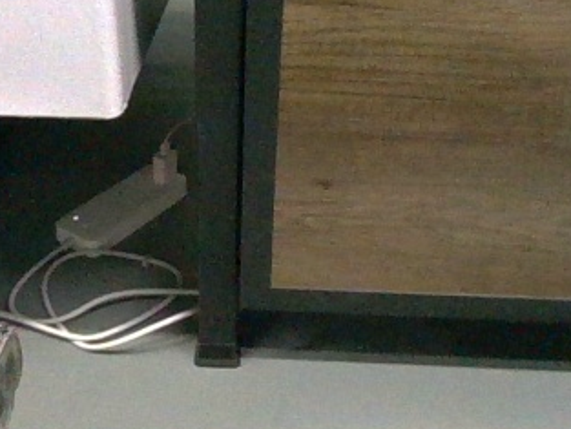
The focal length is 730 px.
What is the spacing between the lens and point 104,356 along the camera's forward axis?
0.814 m

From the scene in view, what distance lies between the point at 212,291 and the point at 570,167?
366mm

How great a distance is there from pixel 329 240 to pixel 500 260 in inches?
6.68

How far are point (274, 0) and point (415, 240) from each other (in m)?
0.271

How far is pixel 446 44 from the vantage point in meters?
0.607

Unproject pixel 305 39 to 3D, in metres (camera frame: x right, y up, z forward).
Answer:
(0.016, 0.145, 0.604)

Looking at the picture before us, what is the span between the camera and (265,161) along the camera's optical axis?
0.666 meters

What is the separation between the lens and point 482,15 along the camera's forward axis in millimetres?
590

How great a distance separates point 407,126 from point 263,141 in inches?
5.07

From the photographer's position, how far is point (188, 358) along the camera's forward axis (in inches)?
32.09

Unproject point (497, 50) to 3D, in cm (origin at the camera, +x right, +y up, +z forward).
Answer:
(17.5, 13.6, 61.2)

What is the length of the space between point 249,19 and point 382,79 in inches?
4.98

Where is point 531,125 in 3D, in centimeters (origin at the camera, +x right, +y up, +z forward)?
(21.6, 7.9, 65.2)

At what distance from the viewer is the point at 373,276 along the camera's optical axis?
74.0 cm

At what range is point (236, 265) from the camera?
0.739 meters

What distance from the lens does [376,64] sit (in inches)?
24.41

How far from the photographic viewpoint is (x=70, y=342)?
2.715ft
